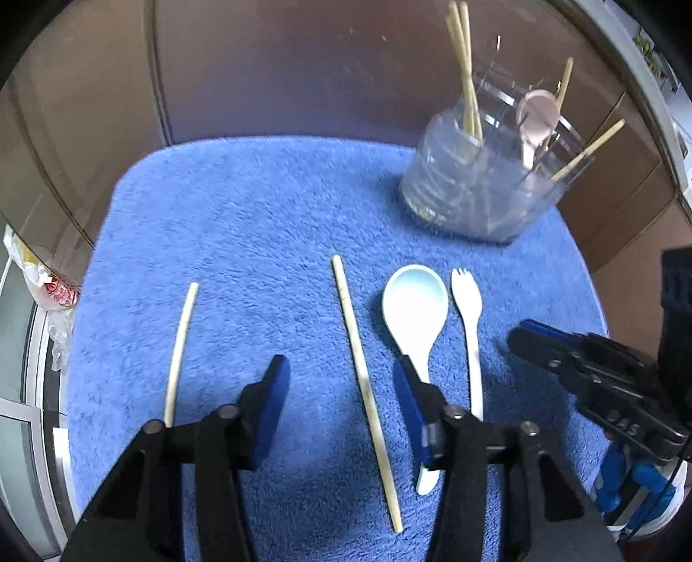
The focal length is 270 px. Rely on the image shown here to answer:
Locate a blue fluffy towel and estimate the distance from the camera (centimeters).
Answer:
(242, 208), 19.1 centimeters

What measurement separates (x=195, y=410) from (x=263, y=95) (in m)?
0.27

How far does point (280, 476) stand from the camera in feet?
0.39

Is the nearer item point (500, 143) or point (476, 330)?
point (500, 143)

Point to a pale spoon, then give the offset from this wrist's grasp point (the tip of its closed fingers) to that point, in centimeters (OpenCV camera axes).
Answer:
(415, 303), offset (4.6, -2.7, 3.2)

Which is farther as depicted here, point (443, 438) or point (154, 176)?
point (154, 176)

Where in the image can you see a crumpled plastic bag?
(48, 285)

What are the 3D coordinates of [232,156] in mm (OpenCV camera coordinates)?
(-106, -130, 216)

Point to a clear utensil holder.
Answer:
[480, 190]

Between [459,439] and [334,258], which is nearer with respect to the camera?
[459,439]

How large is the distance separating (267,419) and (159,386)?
3.95 inches

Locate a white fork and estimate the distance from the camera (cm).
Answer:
(469, 311), 18.3 cm

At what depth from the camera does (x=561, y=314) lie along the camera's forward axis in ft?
0.69

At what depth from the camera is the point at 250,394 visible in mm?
82

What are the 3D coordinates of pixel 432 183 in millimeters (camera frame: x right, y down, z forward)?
(67, -80, 178)

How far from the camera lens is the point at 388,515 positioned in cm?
11.6

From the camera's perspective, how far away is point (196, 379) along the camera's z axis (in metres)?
0.13

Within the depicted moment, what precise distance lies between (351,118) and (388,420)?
27.2 cm

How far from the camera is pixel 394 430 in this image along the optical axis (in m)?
0.14

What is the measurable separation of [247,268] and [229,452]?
131 mm

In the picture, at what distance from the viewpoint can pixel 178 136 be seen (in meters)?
0.21

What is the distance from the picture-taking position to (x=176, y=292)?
0.15 meters
